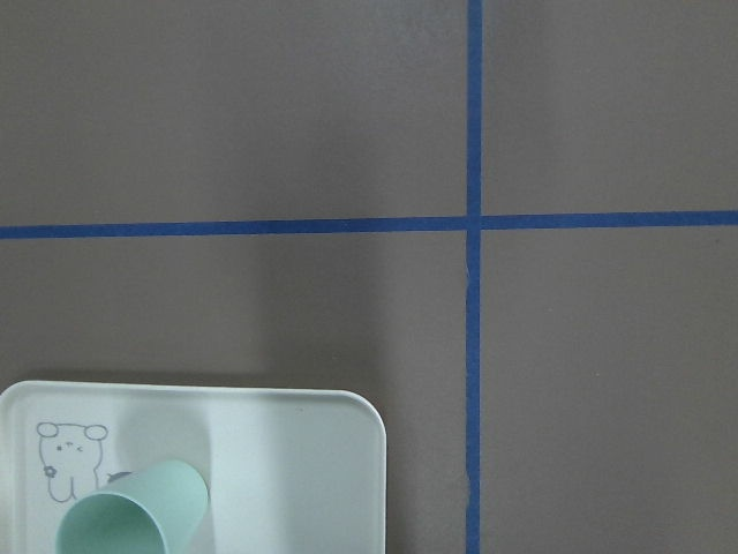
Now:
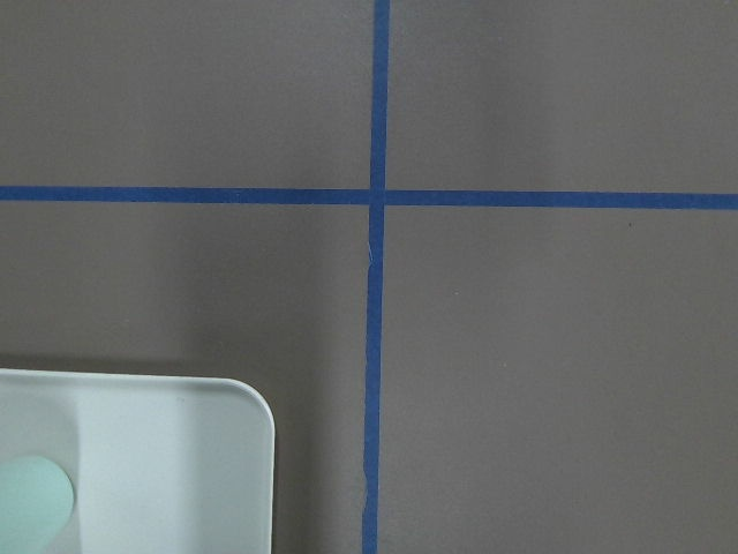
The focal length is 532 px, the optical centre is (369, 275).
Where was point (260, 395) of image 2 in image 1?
[372, 405]
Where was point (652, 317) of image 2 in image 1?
out of view
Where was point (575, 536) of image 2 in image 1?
[666, 531]
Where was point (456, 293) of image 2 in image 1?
[549, 310]
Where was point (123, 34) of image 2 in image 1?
[236, 81]
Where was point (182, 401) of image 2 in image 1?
[301, 410]
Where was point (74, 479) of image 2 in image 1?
[208, 480]
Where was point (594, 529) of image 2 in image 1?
[684, 525]
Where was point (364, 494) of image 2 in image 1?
[468, 493]
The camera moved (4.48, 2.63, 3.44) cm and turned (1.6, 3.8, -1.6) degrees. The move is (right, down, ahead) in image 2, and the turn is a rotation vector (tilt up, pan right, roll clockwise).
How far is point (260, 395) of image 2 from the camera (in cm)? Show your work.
Match in image 1: (372, 405)
Lens distortion: small
With the camera's turn undone = (372, 405) rotated by (-1.6, -3.8, 1.6) degrees = (333, 421)
Parallax in x = 333 - 260 = 73 px
Pixels from centre = 333 - 369 = -36 px
Depth = (focal length × move right - pixels from centre × move ahead) / parallax = (532 × 4.48 - (-36) × 3.44) / 73 = (2383.36 - (-123.84)) / 73 = 2507.2 / 73 = 34.3 cm
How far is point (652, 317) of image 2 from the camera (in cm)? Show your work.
Match in image 1: out of view, so can't triangulate
Estimated depth ≈ 34.4 cm
